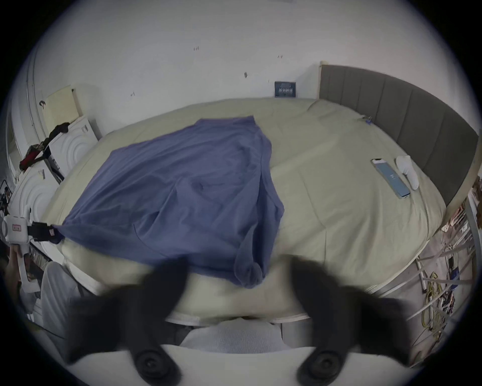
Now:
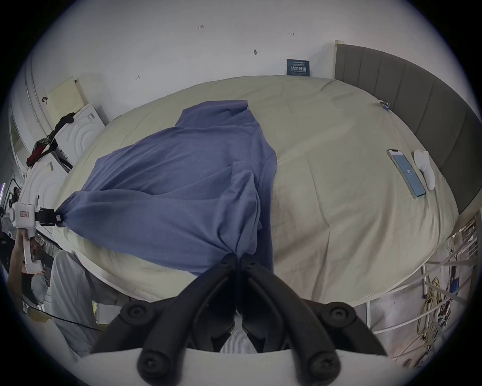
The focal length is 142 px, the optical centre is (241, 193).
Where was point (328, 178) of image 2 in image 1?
[319, 187]
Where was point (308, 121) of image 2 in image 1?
[298, 139]
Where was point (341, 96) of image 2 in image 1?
[326, 115]
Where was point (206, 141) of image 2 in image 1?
[206, 158]
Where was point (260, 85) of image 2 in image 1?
[251, 107]
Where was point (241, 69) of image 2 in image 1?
[232, 91]
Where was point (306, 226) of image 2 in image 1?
[305, 229]
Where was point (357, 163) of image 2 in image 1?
[343, 173]
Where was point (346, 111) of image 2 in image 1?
[331, 128]
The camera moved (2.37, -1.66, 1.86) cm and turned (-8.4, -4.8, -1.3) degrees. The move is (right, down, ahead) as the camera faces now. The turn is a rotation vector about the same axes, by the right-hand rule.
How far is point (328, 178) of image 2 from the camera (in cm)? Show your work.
Same point in image 1: (319, 187)
Lens distortion: too large to triangulate
Estimated depth ~ 20.6 cm
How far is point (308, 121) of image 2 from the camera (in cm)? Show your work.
Same point in image 1: (298, 139)
Lens distortion: too large to triangulate
Estimated depth ~ 30.1 cm
